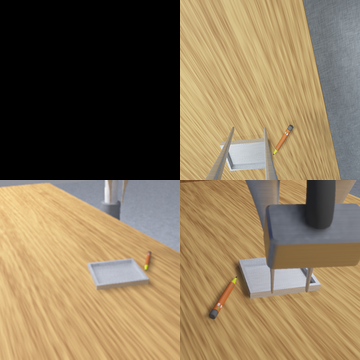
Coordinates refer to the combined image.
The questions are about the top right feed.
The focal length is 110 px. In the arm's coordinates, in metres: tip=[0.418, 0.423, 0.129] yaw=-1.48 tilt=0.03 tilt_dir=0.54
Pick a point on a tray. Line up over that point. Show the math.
Tray: pixel (246, 154)
Where the gripper would land: (255, 88)
Offset right in the image ≈ -0.026 m
Offset up in the image ≈ -0.204 m
Image right, in the arm's axes = (cos(yaw), sin(yaw)) = (cos(-1.48), sin(-1.48)) = (0.091, -0.996)
Image up, in the arm's axes = (-sin(yaw), cos(yaw)) = (0.996, 0.091)
Move = offset right × image right + offset up × image up = -0.026 × (0.091, -0.996) + (-0.204) × (0.996, 0.091) = (-0.206, 0.007) m
Target = tip + move = (0.418, 0.423) + (-0.206, 0.007) = (0.212, 0.430) m
Length of the move = √((-0.206)² + 0.007²) = 0.206 m
Lined up before moving (within 0.02 m)? 0.206 ≥ 0.02, so no
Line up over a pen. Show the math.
Pen: pixel (283, 138)
Where the gripper would land: (255, 88)
Offset right in the image ≈ 0.072 m
Offset up in the image ≈ -0.129 m
Image right, in the arm's axes = (cos(yaw), sin(yaw)) = (cos(-1.48), sin(-1.48)) = (0.091, -0.996)
Image up, in the arm's axes = (-sin(yaw), cos(yaw)) = (0.996, 0.091)
Move = offset right × image right + offset up × image up = 0.072 × (0.091, -0.996) + (-0.129) × (0.996, 0.091) = (-0.122, -0.083) m
Target = tip + move = (0.418, 0.423) + (-0.122, -0.083) = (0.296, 0.340) m
Length of the move = √((-0.122)² + (-0.083)²) = 0.148 m
Lined up before moving (within 0.02 m)? 0.148 ≥ 0.02, so no
